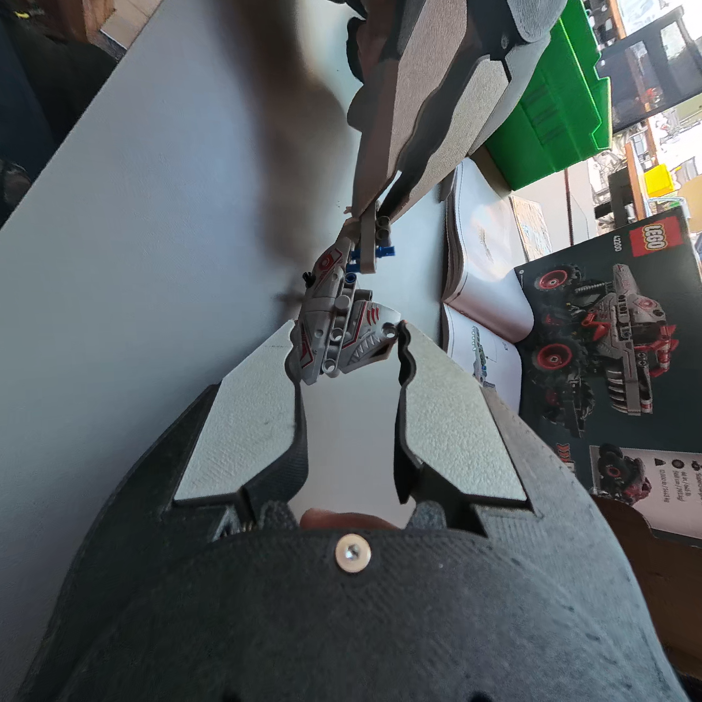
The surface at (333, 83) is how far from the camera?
I'd estimate 22.4 cm.
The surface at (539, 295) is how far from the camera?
I'd estimate 31.9 cm.
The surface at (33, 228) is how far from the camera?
I'd estimate 11.0 cm.
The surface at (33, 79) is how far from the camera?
I'd estimate 24.9 cm.
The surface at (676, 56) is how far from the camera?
I'd estimate 108.6 cm.
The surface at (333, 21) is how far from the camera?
I'd estimate 23.6 cm.
